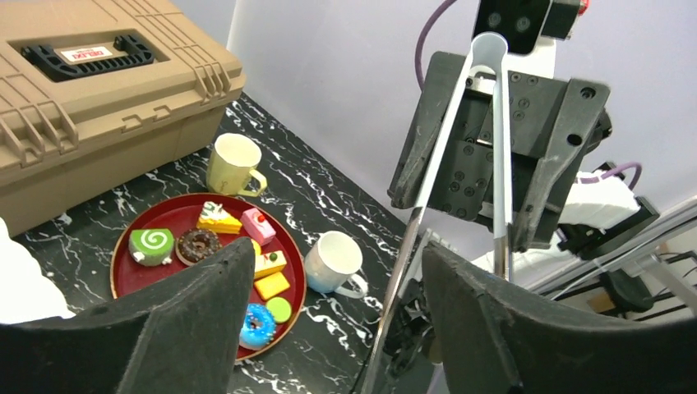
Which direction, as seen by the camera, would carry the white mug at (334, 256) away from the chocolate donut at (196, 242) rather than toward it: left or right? right
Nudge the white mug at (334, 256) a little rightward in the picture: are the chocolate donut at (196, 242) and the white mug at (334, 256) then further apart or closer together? further apart
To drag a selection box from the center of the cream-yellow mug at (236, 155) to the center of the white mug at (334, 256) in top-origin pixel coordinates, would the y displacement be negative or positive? positive
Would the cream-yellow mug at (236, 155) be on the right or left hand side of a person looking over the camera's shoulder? left
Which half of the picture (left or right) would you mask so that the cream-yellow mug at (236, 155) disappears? left
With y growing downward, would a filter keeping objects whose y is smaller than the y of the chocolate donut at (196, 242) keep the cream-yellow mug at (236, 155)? yes
